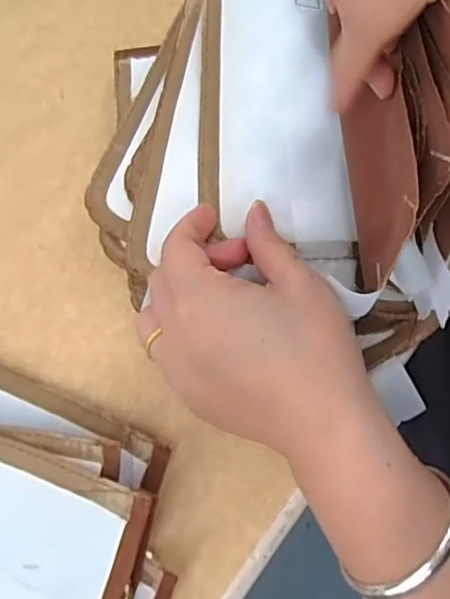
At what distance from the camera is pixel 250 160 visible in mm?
315

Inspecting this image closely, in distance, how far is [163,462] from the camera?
326 millimetres

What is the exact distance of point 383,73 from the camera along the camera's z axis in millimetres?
254

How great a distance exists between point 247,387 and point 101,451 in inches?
3.89

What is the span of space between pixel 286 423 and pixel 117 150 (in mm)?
177

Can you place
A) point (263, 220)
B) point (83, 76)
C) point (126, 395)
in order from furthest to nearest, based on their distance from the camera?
point (83, 76) → point (126, 395) → point (263, 220)

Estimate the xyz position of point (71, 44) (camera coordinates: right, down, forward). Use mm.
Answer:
(-111, -183, 400)

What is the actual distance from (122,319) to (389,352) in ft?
0.504

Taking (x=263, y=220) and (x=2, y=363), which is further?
(x=2, y=363)

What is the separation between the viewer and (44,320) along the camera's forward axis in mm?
369

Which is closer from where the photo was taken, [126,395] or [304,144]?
[304,144]

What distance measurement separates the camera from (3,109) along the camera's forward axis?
15.68 inches

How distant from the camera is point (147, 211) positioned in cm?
31.6

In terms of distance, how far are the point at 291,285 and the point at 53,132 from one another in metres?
0.220

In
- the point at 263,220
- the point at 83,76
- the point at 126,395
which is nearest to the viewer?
the point at 263,220

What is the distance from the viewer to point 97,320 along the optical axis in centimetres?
36.4

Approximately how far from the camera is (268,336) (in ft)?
0.801

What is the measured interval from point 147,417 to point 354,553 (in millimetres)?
133

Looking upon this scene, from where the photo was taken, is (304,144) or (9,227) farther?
(9,227)

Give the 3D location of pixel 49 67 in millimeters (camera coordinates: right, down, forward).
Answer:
(-125, -164, 399)

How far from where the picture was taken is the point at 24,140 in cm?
39.2

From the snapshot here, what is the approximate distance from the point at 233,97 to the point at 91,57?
0.472 ft

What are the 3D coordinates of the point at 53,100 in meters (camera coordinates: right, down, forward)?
(-0.119, -0.139, 0.396)
